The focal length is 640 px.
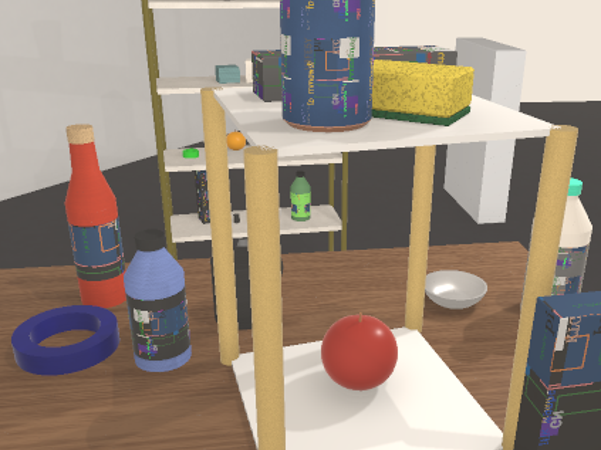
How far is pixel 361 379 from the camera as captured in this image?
0.622 metres

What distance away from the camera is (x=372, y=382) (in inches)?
24.69

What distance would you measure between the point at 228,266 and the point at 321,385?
0.523ft

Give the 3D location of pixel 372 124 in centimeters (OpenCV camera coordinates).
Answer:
(5.4, -7.5, 47.4)

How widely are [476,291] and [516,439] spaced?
318mm

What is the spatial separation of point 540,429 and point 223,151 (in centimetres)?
37.8

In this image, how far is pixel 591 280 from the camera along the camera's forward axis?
2.300 m

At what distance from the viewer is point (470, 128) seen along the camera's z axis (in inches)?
18.13

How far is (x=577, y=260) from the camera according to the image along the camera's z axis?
29.46 inches

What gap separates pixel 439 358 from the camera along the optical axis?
707 mm

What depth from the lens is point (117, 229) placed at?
2.700 feet

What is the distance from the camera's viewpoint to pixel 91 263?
0.813 m

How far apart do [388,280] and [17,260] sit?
2.038m

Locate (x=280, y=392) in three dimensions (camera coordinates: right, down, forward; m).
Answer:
(-0.014, 0.124, 0.470)

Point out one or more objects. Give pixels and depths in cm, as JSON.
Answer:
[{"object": "bottle", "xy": [93, 225], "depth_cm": 79.6}, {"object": "can", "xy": [327, 33], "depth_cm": 42.2}]
